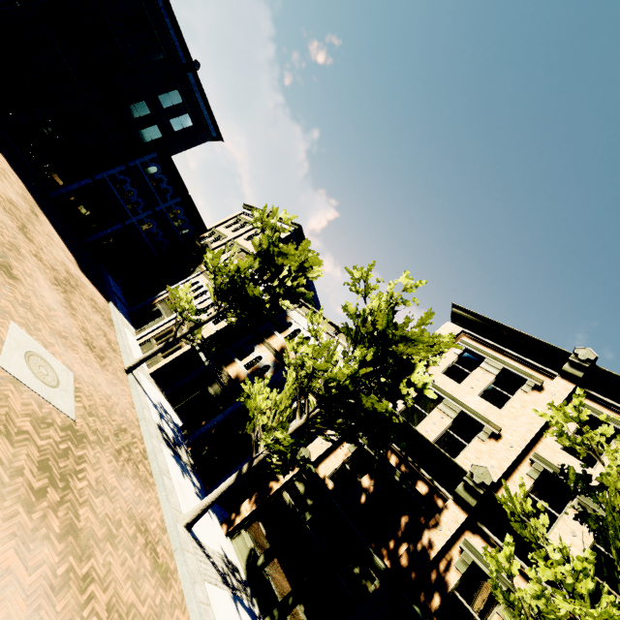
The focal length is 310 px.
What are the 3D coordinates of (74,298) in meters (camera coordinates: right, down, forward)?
(-10.12, -0.48, 13.30)

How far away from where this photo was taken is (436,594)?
30.1 feet

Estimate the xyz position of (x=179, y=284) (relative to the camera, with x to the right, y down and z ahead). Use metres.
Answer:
(-9.83, -1.94, 23.39)

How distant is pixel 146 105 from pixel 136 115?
1273 millimetres

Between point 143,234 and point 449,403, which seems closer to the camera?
point 449,403

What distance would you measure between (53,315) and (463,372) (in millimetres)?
16359

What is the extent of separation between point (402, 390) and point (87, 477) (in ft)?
26.3

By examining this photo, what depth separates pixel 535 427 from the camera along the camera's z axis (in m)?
11.6

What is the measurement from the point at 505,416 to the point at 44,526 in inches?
557

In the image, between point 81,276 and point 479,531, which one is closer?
point 479,531

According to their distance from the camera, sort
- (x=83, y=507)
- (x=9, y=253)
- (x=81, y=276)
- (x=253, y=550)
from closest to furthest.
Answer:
(x=83, y=507) → (x=9, y=253) → (x=253, y=550) → (x=81, y=276)

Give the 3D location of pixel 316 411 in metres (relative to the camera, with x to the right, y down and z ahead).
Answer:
(0.21, 3.45, 10.57)

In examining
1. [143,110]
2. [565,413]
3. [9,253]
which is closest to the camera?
[565,413]

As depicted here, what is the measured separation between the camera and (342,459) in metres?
12.9

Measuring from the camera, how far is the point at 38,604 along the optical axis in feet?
12.7

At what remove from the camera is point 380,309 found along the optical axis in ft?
33.8

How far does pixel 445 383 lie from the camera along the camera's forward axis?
14172 millimetres

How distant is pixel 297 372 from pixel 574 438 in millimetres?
7796

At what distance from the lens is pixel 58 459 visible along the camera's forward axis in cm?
592

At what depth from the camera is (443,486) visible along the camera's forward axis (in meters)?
11.2

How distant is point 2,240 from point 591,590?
1833 centimetres

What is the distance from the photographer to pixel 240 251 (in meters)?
25.1

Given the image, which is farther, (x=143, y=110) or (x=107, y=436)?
(x=143, y=110)
